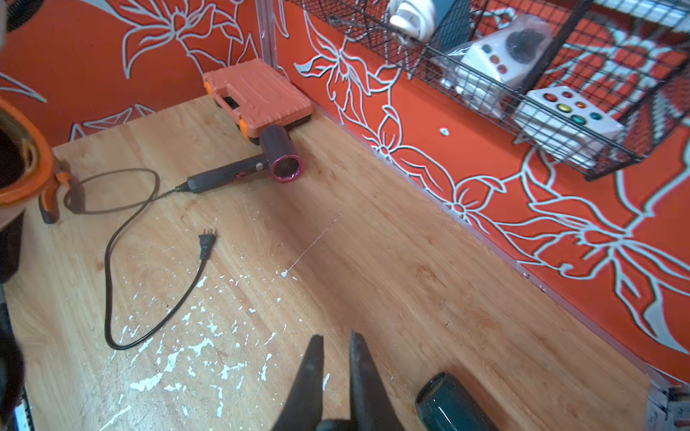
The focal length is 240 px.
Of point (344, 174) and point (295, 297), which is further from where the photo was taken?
point (344, 174)

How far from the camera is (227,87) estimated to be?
0.646 metres

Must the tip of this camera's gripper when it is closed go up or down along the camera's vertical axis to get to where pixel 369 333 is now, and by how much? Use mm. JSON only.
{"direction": "down", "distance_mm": 141}

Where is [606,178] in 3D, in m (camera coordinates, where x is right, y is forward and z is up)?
(0.404, 0.362, 0.044)

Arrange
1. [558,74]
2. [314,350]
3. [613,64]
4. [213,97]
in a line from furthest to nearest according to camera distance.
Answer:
[213,97] → [558,74] → [613,64] → [314,350]

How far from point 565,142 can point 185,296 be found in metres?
0.560

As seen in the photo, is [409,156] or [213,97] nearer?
[409,156]

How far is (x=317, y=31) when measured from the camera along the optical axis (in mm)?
635

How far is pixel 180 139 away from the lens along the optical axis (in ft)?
1.965

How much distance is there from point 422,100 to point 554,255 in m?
0.386

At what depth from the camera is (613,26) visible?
287 millimetres

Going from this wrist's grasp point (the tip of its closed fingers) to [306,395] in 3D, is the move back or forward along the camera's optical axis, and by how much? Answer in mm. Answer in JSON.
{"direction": "back", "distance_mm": 30}

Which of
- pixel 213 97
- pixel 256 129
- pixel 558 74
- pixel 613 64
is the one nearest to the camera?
pixel 613 64

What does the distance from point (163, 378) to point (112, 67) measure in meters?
0.653

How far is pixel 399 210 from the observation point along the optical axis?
1.804 feet

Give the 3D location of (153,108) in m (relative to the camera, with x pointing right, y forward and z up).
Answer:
(-0.520, 0.680, 0.267)

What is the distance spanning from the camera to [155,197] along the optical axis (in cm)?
49.8

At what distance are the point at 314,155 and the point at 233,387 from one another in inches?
18.37

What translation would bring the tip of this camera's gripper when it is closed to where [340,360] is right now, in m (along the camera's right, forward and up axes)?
(0.003, 0.281, -0.167)

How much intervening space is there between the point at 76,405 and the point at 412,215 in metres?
0.605

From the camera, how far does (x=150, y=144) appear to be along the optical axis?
58.1cm

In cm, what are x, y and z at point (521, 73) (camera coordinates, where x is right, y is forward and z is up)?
(21.0, 27.5, 14.6)

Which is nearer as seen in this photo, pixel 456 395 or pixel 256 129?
pixel 456 395

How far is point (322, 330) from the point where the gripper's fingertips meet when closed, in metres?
0.331

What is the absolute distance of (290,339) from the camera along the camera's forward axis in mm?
385

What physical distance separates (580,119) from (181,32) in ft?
2.726

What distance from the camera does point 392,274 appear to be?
0.463 metres
